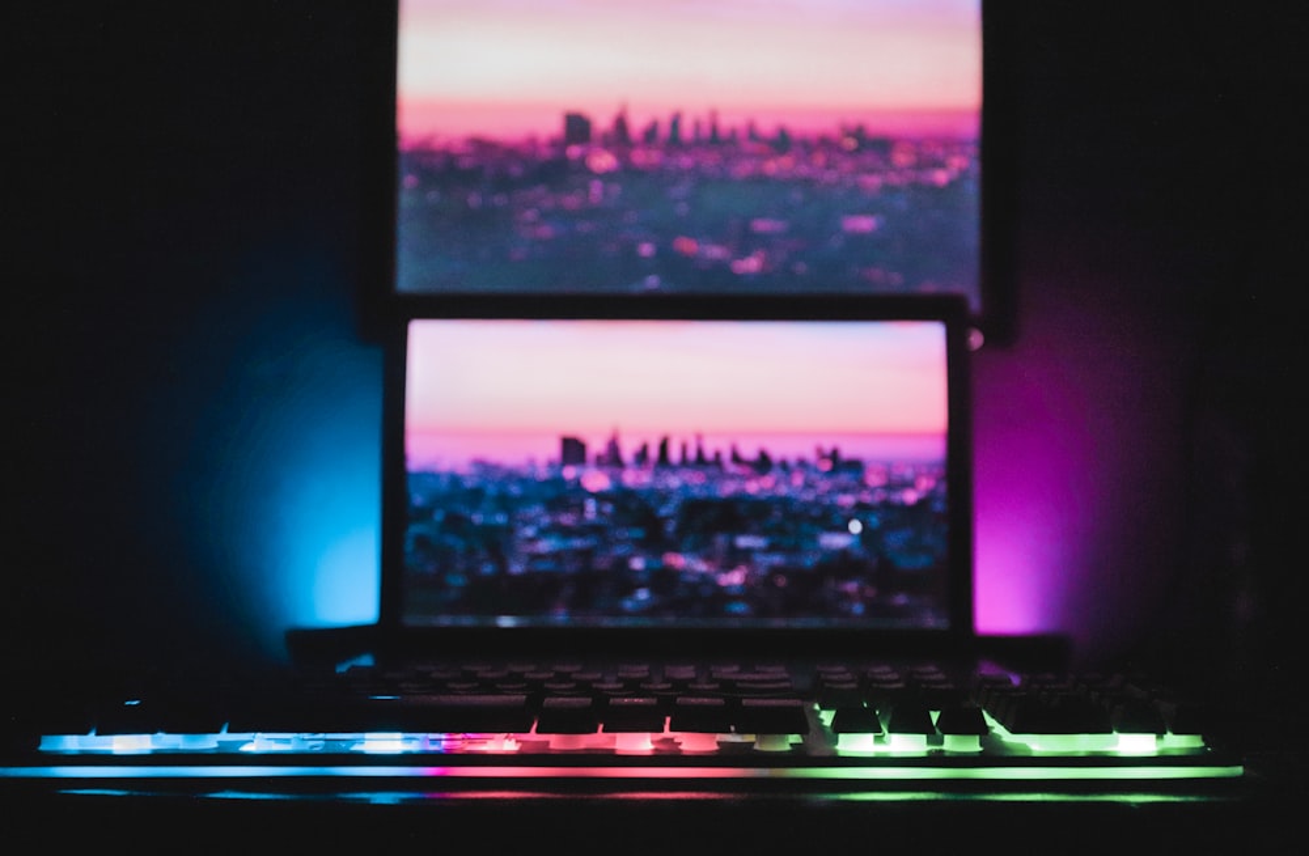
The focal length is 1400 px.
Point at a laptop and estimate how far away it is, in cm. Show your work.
Pixel: (678, 481)
Edges: (385, 491), (966, 470)
Size in the image = sqrt((966 - 385)^2 + (491 - 470)^2) = 581 px
Actual size: about 37.0 cm
Distance = focal length * actual size / size in the image = 1400 * 37.0 / 581 = 89.2 cm
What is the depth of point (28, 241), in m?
0.815
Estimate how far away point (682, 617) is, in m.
0.885
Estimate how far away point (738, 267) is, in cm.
95.2
